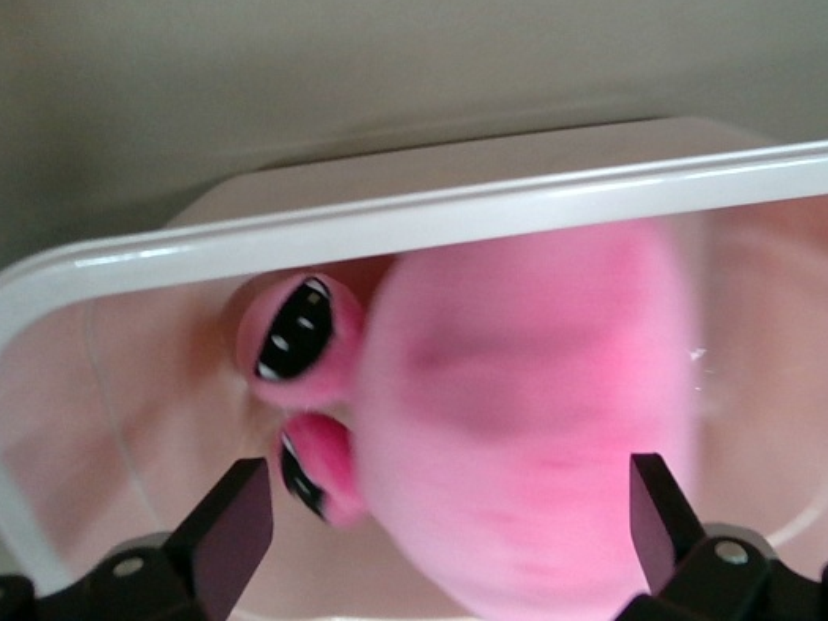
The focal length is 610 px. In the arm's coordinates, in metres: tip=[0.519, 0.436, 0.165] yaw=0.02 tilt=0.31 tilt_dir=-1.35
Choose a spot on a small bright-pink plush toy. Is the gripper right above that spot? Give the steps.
Small bright-pink plush toy: pixel (537, 399)
Spot straight below the gripper: (450, 374)
Error right in the picture ≈ 0.028 m
Error up in the picture ≈ -0.008 m
Picture right, in the arm's axes = (cos(yaw), sin(yaw)) = (cos(0.02), sin(0.02)) = (1.000, 0.020)
Picture up, in the arm's axes = (-sin(yaw), cos(yaw)) = (-0.020, 1.000)
Move = error right × picture right + error up × picture up = 0.028 × (1.000, 0.020) + (-0.008) × (-0.020, 1.000) = (0.028, -0.007) m
New position = tip + move = (0.519, 0.436) + (0.028, -0.007) = (0.547, 0.429) m
Distance to move = √(0.028² + (-0.007)²) = 0.029 m
Lined up (within 0.02 m)? 0.029 ≥ 0.02, so no
